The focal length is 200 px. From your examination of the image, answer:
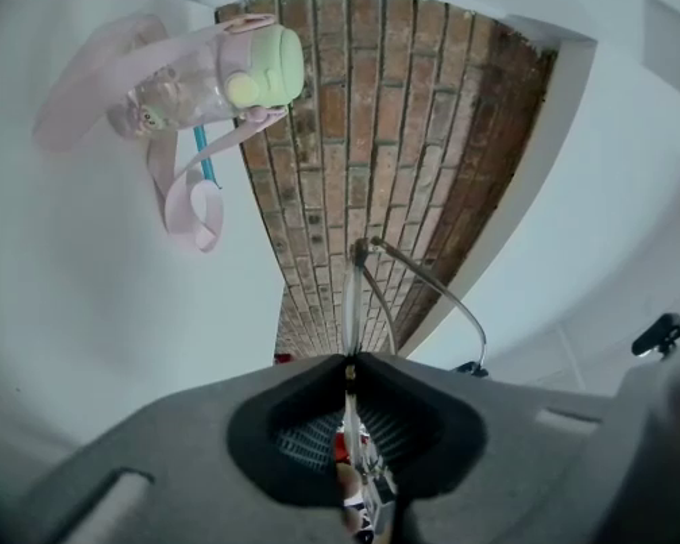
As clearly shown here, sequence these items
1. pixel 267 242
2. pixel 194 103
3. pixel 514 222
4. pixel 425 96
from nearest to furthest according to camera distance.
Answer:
pixel 194 103, pixel 425 96, pixel 514 222, pixel 267 242

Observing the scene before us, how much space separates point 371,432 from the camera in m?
0.097

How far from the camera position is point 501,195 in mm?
502

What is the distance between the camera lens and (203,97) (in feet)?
0.364

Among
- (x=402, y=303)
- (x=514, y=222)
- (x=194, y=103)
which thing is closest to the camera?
(x=194, y=103)

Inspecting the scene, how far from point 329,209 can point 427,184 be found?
27.3 centimetres

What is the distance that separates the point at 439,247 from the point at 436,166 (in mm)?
333

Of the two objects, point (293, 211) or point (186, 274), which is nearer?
point (186, 274)

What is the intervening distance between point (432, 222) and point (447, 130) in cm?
28.6

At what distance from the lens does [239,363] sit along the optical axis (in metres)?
0.412

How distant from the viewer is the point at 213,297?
13.22 inches

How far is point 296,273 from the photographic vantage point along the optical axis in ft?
2.493

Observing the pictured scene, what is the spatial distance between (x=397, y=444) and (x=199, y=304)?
33.2 centimetres

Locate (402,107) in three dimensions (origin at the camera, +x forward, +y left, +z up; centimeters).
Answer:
(33.4, -12.6, 34.0)

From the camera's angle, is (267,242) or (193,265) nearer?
(193,265)

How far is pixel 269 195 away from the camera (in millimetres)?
489

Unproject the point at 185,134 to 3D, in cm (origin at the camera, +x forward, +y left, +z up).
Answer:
(21.6, 22.3, 18.9)

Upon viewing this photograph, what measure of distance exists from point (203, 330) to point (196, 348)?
33mm

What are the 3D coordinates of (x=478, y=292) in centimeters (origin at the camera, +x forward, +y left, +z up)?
(67.5, -52.1, -8.4)

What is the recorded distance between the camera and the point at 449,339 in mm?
1096

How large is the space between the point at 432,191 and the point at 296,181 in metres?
0.364

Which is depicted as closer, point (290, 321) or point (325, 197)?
point (325, 197)

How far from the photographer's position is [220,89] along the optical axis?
0.355 ft
